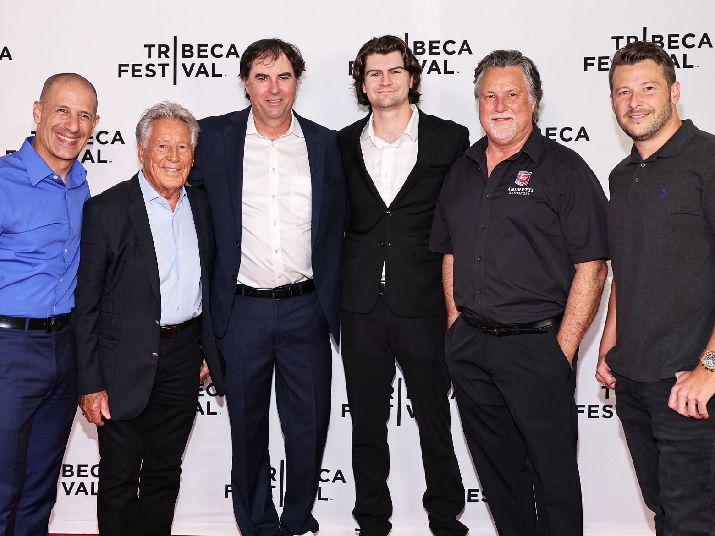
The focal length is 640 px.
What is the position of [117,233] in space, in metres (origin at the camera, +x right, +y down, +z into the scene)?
(-0.89, -0.13, 2.36)

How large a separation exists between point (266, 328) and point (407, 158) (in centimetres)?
95

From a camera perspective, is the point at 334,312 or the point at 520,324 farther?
the point at 334,312

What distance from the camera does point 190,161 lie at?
2472 mm

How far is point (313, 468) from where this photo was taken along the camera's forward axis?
291 cm

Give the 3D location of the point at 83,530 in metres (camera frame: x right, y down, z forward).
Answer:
(-1.45, 1.39, 3.37)

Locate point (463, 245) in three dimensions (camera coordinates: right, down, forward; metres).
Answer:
(0.41, -0.09, 2.50)

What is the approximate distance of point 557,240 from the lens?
239 centimetres

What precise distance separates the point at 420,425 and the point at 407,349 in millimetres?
377

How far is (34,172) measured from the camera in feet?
7.46

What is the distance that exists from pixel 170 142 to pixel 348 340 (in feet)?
3.67

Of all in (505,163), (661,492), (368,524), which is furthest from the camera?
(368,524)

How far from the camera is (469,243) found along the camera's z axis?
2.48 m

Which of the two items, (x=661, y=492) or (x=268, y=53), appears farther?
(x=268, y=53)

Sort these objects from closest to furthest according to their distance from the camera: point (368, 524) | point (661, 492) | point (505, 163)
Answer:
point (661, 492)
point (505, 163)
point (368, 524)

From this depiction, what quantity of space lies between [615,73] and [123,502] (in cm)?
235

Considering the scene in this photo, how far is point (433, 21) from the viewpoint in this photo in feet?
10.6

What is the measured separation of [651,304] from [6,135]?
3.15 meters

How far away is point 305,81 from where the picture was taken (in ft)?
10.8

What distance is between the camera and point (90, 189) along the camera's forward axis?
133 inches

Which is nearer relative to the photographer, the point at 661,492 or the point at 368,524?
the point at 661,492

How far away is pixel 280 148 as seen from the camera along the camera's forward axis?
9.22 feet

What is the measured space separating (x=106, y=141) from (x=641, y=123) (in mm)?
2550
